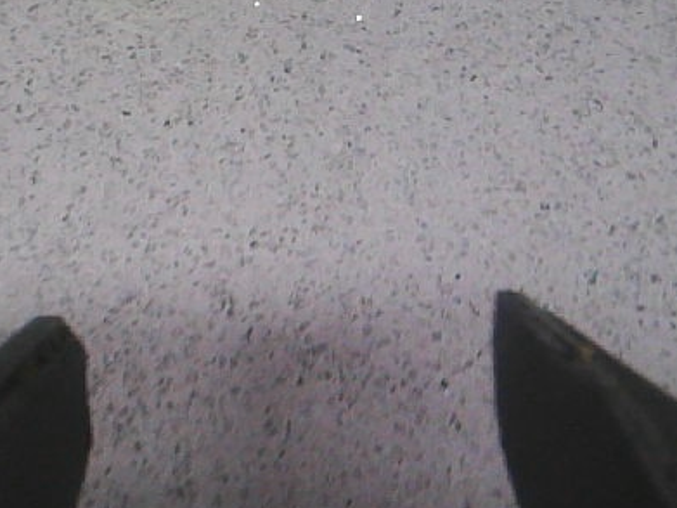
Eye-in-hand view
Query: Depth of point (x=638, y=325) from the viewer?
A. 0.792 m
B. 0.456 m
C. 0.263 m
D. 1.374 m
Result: C
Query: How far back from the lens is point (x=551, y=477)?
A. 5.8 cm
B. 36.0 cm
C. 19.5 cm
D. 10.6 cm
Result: D
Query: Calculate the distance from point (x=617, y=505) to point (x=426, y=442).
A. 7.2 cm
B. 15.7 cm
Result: B
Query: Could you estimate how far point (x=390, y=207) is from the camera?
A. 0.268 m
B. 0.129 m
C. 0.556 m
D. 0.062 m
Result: A
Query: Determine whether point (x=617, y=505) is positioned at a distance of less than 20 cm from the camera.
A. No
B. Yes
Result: B
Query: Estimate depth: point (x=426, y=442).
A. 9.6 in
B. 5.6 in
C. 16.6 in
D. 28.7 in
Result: A
